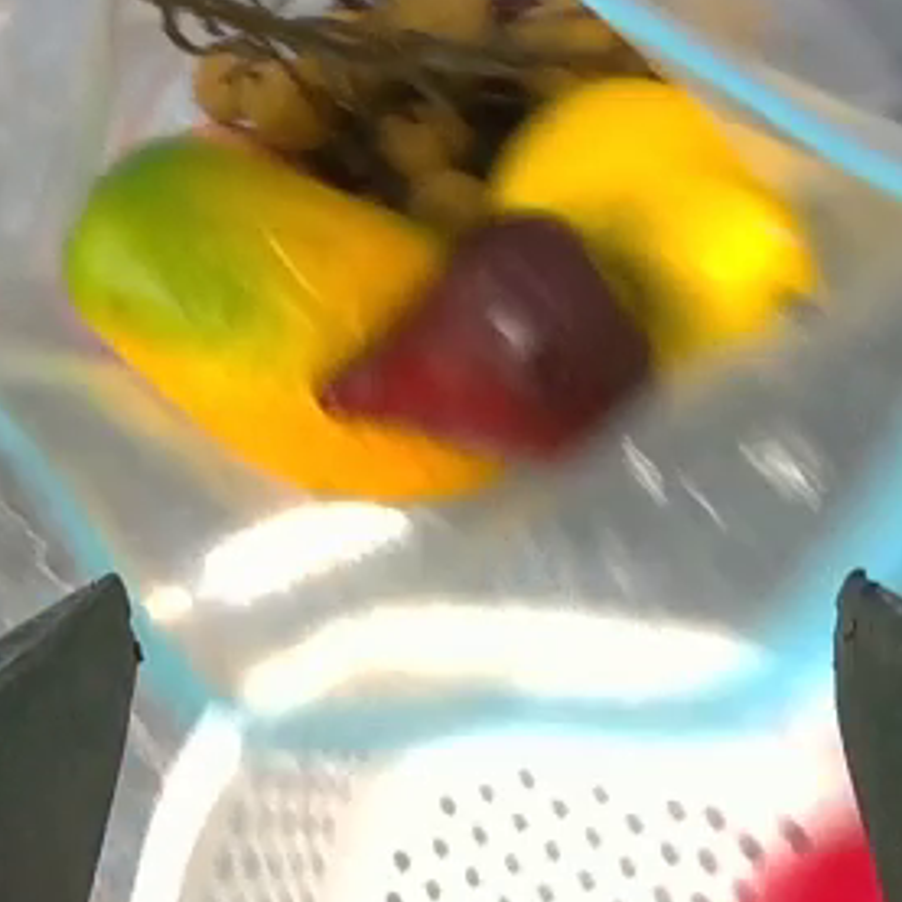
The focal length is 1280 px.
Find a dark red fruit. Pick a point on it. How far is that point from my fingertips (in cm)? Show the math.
Where the fingertips would meet: at (482, 617), depth ≈ 14.9 cm
Dark red fruit: at (509, 363), depth ≈ 23.6 cm
Ahead = object depth − fingertip depth = 23.6 − 14.9 = 8.7 cm
Right of the fingertips ≈ 0.4 cm
Down from the fingertips ≈ -3.5 cm
Straight-line distance = √(ahead² + right² + down²) = √(8.7² + 0.4² + (-3.5)²) = 9.4 cm
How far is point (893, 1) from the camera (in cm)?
37.9
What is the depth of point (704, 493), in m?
0.369
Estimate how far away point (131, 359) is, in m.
0.274
